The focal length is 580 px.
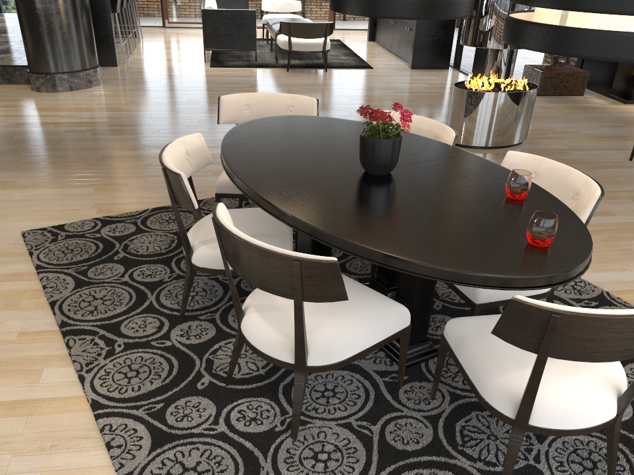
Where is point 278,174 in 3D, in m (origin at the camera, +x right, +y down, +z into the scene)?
(-0.17, -0.27, 2.57)

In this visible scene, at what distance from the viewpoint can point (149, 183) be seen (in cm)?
456

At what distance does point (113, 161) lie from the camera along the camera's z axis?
5.00m

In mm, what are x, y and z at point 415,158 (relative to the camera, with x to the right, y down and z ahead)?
(469, -375, 2841)

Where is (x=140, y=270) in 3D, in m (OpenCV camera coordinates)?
(-1.00, 0.19, 3.28)

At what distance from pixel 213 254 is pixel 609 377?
1686 mm

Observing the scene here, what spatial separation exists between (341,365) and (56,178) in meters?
3.40

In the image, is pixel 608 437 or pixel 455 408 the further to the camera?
pixel 455 408

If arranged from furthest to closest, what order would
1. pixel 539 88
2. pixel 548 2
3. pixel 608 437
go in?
pixel 539 88 → pixel 608 437 → pixel 548 2

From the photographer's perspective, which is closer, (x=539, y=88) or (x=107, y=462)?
(x=107, y=462)

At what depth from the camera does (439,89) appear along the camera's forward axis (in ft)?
26.6

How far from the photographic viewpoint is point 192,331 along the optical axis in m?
2.77

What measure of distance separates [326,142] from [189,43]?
8915mm

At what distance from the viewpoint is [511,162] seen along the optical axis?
113 inches

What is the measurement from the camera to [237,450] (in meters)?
2.08

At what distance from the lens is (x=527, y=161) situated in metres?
2.84

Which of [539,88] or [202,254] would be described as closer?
[202,254]

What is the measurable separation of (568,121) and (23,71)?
260 inches

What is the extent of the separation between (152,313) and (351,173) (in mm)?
1213

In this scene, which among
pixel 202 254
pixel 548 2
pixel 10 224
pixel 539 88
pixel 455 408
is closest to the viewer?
pixel 548 2

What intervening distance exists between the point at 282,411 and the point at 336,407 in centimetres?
22

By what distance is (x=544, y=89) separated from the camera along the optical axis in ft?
26.0

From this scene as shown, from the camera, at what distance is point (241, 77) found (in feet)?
27.5
